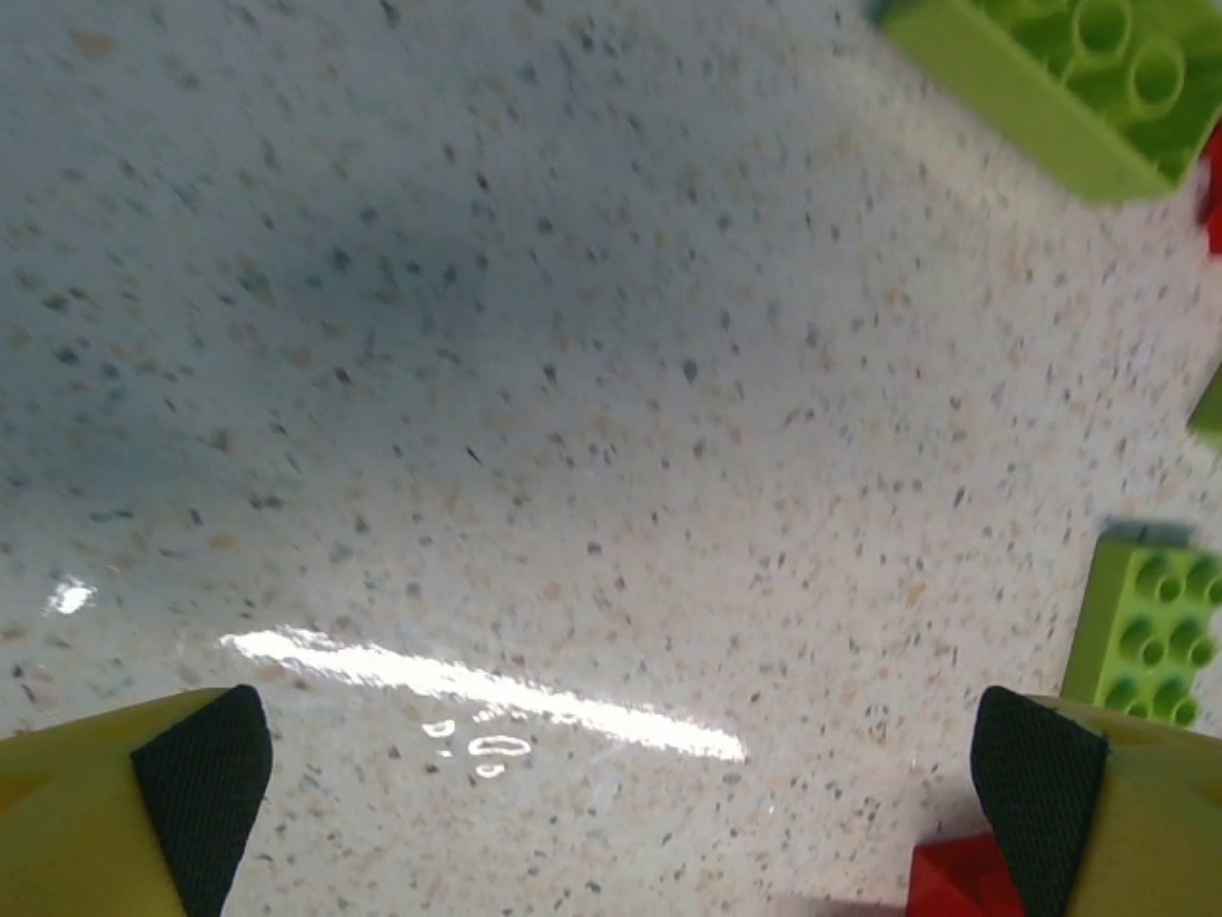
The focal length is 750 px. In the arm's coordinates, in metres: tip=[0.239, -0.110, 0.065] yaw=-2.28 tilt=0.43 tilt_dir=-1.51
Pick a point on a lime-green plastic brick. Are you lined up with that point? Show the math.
Lime-green plastic brick: pixel (1104, 86)
Where the gripper would land: (535, 584)
Offset right in the image ≈ 0.106 m
Offset up in the image ≈ 0.094 m
Image right, in the arm's axes = (cos(yaw), sin(yaw)) = (cos(-2.28), sin(-2.28)) = (-0.651, -0.759)
Image up, in the arm's axes = (-sin(yaw), cos(yaw)) = (0.759, -0.651)
Move = offset right × image right + offset up × image up = 0.106 × (-0.651, -0.759) + 0.094 × (0.759, -0.651) = (0.002, -0.142) m
Target = tip + move = (0.239, -0.110) + (0.002, -0.142) = (0.241, -0.252) m
Length of the move = √(0.002² + (-0.142)²) = 0.142 m
Lined up (within 0.02 m)? 0.142 ≥ 0.02, so no
